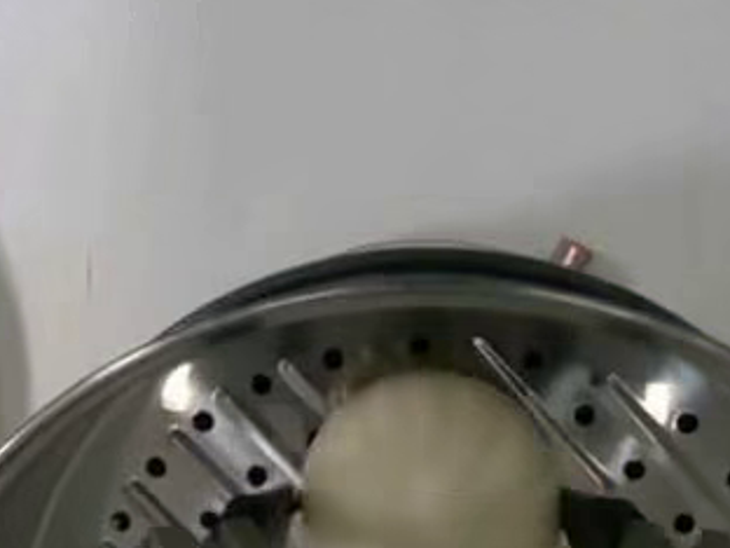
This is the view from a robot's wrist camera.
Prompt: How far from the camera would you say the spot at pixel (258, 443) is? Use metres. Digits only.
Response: 0.250

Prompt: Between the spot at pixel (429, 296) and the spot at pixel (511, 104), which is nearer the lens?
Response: spot at pixel (429, 296)

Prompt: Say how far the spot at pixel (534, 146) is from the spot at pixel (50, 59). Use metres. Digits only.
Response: 0.239

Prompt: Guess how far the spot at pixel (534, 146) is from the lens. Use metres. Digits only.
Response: 0.381

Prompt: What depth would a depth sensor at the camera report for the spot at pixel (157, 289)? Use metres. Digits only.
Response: 0.398

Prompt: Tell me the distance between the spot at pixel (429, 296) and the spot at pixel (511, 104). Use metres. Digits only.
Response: 0.228

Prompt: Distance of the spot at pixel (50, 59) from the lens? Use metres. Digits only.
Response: 0.389

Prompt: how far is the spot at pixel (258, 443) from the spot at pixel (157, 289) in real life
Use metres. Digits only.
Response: 0.171

